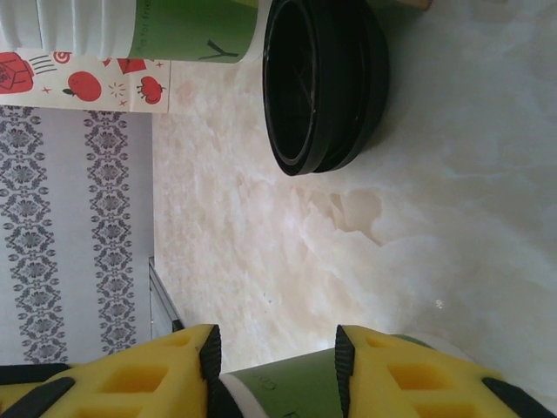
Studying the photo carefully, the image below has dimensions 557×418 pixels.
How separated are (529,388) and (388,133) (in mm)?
116

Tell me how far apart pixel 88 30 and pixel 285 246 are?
0.182 m

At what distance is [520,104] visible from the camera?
0.116 m

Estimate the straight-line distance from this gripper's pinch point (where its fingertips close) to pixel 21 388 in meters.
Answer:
0.078

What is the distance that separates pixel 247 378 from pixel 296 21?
6.17 inches

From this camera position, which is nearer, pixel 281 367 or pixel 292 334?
pixel 281 367

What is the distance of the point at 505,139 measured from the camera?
0.397 ft

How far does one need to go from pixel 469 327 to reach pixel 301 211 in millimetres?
123

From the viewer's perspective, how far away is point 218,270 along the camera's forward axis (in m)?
0.378

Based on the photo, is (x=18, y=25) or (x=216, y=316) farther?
(x=216, y=316)

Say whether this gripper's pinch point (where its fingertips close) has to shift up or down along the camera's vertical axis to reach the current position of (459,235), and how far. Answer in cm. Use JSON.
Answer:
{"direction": "up", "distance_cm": 2.6}

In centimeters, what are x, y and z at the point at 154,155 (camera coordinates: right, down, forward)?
(-21.9, -10.1, 60.2)

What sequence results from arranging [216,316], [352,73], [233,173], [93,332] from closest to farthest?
[352,73]
[233,173]
[216,316]
[93,332]

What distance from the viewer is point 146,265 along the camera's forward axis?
72.7 centimetres

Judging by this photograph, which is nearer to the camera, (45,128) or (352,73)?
(352,73)

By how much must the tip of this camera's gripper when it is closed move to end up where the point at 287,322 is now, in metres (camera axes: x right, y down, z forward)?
(0.006, 0.049, 0.168)

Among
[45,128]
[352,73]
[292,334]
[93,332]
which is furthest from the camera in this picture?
[93,332]

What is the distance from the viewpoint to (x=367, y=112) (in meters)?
0.145

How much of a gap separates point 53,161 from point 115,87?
0.773ft

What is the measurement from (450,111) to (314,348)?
0.171 m

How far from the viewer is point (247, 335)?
0.325 metres

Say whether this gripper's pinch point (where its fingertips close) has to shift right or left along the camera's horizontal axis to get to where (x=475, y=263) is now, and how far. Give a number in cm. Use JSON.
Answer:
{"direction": "right", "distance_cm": 7.7}

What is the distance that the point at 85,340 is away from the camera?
0.706 meters

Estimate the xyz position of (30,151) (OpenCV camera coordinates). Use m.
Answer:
(-0.416, -0.102, 0.567)

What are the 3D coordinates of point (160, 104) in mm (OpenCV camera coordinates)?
(-169, -156, 489)

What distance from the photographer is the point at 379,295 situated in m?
0.179

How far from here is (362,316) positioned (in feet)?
0.627
